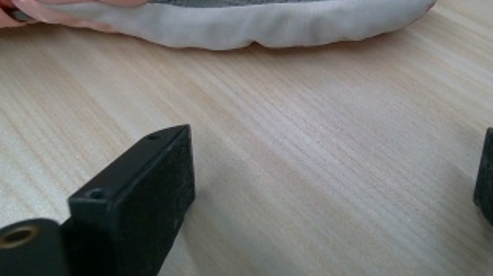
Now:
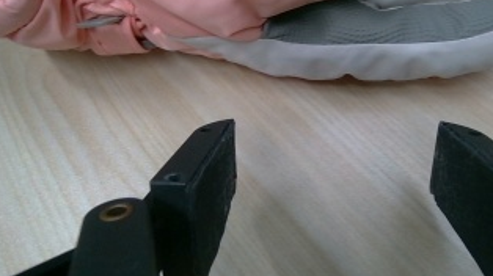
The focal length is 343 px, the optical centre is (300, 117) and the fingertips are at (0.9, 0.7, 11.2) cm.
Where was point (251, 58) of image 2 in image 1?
[144, 27]
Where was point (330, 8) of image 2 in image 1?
out of view
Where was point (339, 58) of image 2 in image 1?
[239, 22]
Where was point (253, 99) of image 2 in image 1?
[154, 75]
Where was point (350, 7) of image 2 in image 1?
out of view
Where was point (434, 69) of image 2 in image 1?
[342, 30]
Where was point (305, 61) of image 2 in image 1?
[202, 28]
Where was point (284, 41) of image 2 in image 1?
[177, 5]
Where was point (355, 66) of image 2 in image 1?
[257, 30]
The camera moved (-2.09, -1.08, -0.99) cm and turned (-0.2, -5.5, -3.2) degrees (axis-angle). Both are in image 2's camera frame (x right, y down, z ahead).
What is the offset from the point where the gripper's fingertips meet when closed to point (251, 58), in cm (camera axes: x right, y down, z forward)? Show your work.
In image 1: (144, 27)
Lens distortion: small
Corrected for the turn = (144, 27) rotated by (0.2, 5.5, 3.2) degrees = (187, 22)
Disparity in x = 187 − 251 = -64 px
Pixels from centre = 187 − 300 = -113 px
Depth = (focal length × move right − pixels from centre × move ahead) ÷ disparity = (343 × (-2.09) − (-113) × (-0.99)) ÷ (-64) = (-716.87 − 111.87) ÷ (-64) = -828.74 ÷ (-64) = 12.9 cm
Right of the camera = (x − centre x) × depth ÷ focal length = (251 − 300) × 12.9 ÷ 343 = -1.8 cm
Down from the camera = (y − centre y) × depth ÷ focal length = (58 − 117) × 12.9 ÷ 343 = -2.2 cm
From the fingertips = (right, down, depth) − fingertips = (-1.8, -2.2, 12.9) − (0.9, 0.7, 11.2) = (-2.7, -2.9, 1.7) cm
Is that point where the fingertips would close? no
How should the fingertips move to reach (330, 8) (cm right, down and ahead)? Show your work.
In image 1: out of view, so can't triangulate
Estimated depth ≈ 12.1 cm
Right of the camera = (x − centre x) × depth ÷ focal length = (330 − 300) × 12.1 ÷ 343 = 1.1 cm
Down from the camera = (y − centre y) × depth ÷ focal length = (8 − 117) × 12.1 ÷ 343 = -3.8 cm
From the fingertips = (right, down, depth) − fingertips = (1.1, -3.8, 12.1) − (0.9, 0.7, 11.2) = (0.2, -4.5, 0.9) cm
Is that point where the fingertips would close? no
